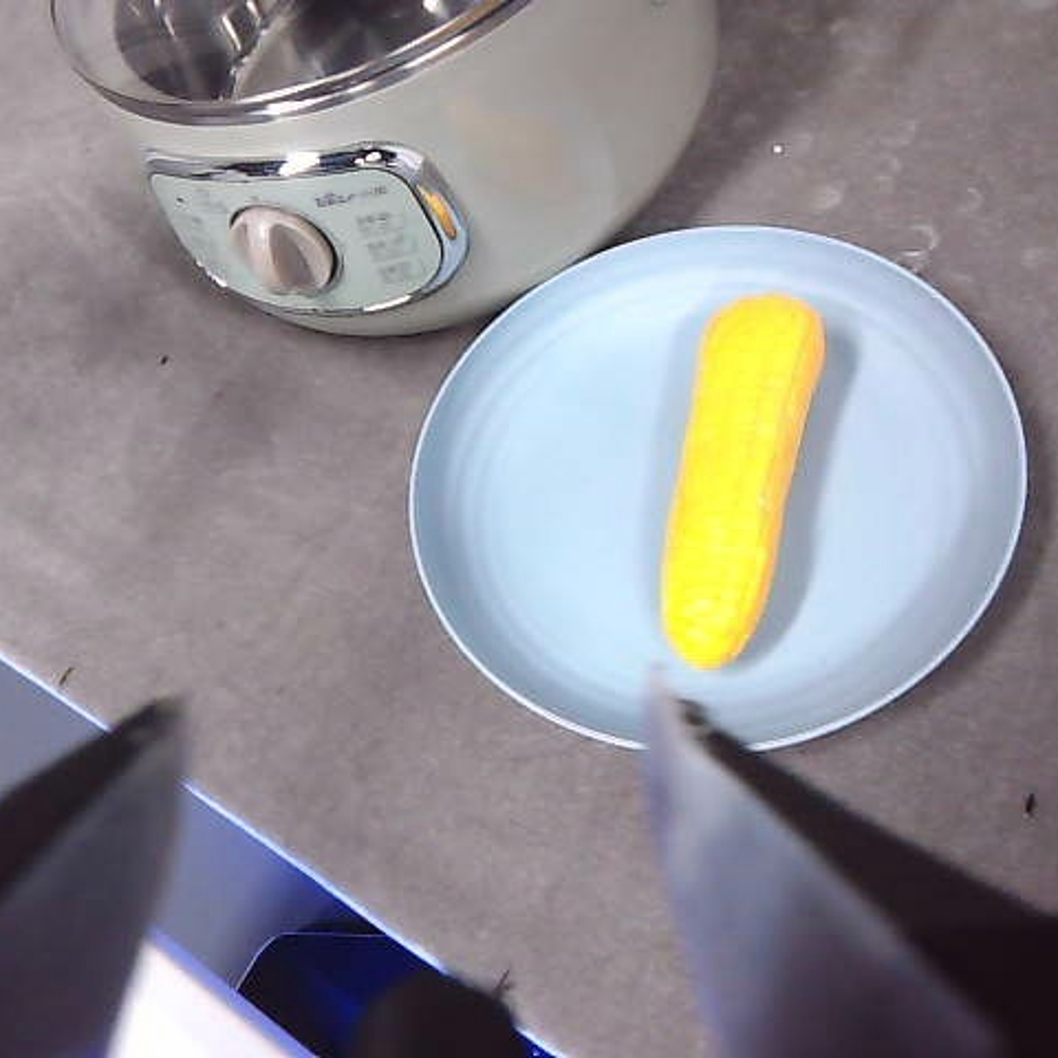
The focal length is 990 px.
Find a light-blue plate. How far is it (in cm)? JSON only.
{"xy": [536, 508], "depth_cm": 37.3}
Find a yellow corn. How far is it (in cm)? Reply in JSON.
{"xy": [739, 472], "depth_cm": 31.4}
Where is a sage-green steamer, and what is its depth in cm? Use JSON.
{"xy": [558, 133], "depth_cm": 34.5}
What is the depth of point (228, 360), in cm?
46.5
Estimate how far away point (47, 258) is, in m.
0.541
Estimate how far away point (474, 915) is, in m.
0.318
